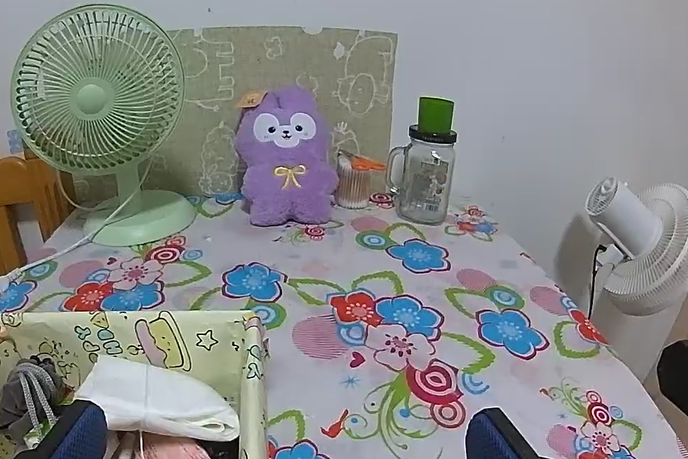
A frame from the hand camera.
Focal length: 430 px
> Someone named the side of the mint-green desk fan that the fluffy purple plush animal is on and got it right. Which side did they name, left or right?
Right
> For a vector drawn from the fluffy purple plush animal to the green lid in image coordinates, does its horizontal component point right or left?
Right
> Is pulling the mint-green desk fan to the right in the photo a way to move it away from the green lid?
No
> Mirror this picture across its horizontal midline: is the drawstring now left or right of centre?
Left
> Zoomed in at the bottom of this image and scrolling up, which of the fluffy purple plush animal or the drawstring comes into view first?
The drawstring
